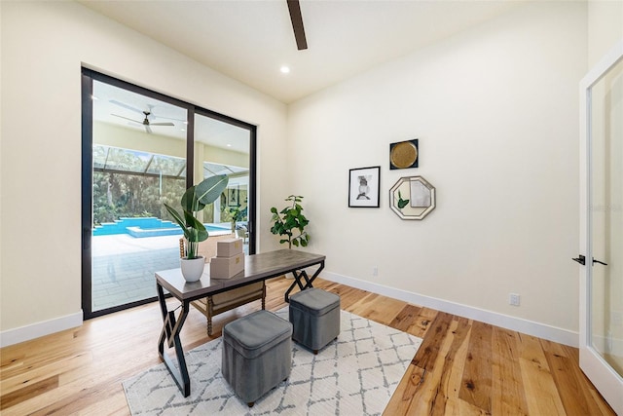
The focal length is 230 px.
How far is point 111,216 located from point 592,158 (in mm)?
4581

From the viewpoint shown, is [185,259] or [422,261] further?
[422,261]

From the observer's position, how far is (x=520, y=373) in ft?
5.65

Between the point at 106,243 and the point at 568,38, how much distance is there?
17.2 ft

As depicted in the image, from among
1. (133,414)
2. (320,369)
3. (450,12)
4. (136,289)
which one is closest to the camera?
(133,414)

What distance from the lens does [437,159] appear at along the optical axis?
110 inches

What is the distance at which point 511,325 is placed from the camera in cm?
234

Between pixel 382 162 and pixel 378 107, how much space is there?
2.64ft

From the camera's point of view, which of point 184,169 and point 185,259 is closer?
point 185,259

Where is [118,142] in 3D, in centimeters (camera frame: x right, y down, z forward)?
(-234, -79, 275)

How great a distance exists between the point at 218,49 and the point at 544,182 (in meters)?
4.01

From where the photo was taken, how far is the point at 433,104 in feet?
9.28

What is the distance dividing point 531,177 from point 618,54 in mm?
1108

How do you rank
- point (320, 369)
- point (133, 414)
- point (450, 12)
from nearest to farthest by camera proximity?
point (133, 414)
point (320, 369)
point (450, 12)

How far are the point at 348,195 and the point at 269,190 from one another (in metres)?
1.48

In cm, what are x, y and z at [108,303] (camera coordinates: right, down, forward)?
(-237, 111, 265)

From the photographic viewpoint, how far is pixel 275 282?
3.80 metres

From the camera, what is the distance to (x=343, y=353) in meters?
1.94

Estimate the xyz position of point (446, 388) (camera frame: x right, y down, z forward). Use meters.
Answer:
(0.94, 1.25, 1.58)

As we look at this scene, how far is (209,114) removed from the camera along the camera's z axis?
347cm

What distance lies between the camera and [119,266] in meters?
2.92

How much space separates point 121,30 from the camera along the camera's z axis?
2570 millimetres

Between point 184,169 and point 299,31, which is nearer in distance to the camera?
point 299,31
